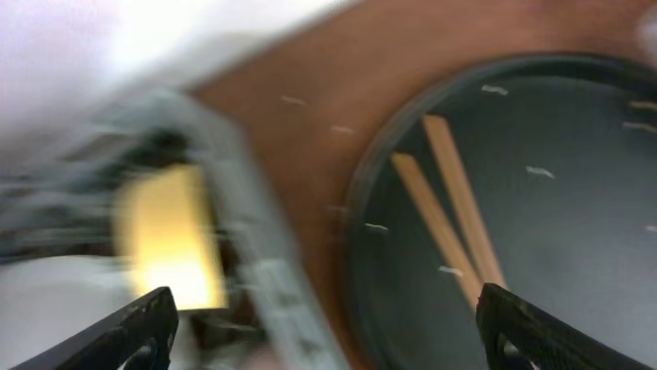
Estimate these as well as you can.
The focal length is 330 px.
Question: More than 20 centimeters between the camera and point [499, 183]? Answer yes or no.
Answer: Yes

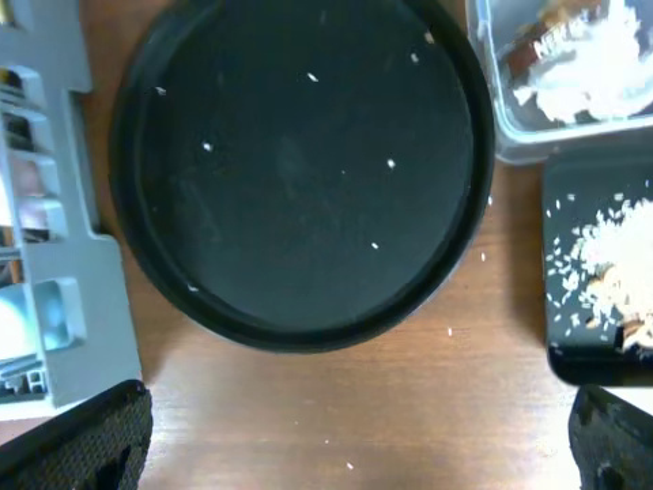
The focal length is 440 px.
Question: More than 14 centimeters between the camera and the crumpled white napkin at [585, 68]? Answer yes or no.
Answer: Yes

